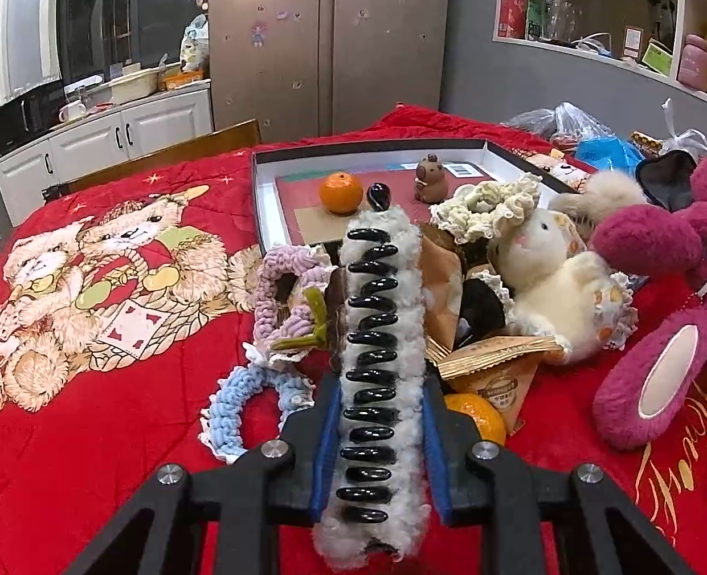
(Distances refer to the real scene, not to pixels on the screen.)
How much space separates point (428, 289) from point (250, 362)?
9.9cm

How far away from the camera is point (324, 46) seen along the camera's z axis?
3.350 feet

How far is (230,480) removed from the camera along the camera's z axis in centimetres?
6.6

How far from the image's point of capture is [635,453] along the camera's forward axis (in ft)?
0.418

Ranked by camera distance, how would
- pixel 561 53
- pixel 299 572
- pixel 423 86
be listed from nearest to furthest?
pixel 299 572 → pixel 561 53 → pixel 423 86

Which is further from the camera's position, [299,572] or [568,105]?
[568,105]

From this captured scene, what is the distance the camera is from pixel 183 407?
164mm

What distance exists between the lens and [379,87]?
3.846 ft

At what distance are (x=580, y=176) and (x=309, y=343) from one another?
451mm

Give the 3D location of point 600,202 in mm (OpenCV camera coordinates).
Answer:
(197, -69, 224)

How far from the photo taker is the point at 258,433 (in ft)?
0.504

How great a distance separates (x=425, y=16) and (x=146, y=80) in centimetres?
128.7

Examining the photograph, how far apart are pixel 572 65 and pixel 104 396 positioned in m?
1.156

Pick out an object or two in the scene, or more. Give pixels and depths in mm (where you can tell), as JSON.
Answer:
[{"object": "white plush rabbit", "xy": [551, 272], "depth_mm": 175}, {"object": "dark marble", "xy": [379, 195], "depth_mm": 128}, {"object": "shallow box lid", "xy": [266, 204]}]

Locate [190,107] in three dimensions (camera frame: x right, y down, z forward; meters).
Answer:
(-0.762, -0.816, 1.328)

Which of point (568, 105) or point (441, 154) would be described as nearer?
point (441, 154)

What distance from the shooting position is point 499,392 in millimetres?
145

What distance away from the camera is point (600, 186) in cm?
22.3
